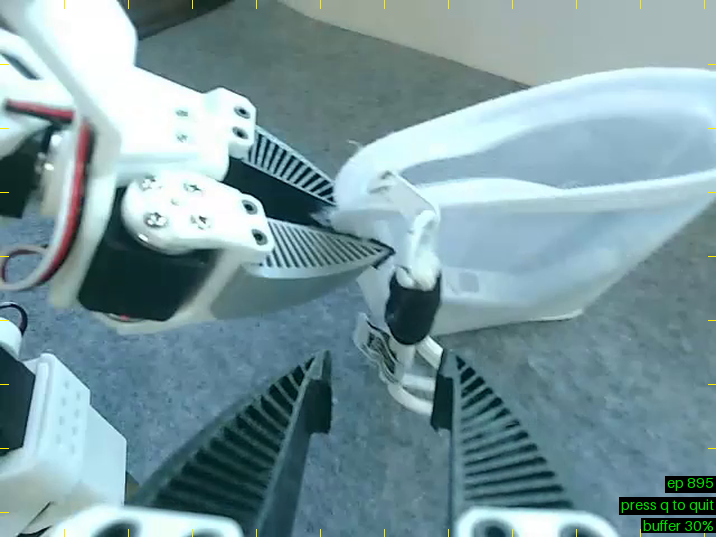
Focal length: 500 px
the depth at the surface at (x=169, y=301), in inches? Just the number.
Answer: 5.3
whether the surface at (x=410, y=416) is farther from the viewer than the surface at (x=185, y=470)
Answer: Yes
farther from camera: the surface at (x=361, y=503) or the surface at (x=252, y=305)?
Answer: surface at (x=361, y=503)
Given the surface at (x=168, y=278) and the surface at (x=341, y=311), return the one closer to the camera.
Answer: surface at (x=168, y=278)
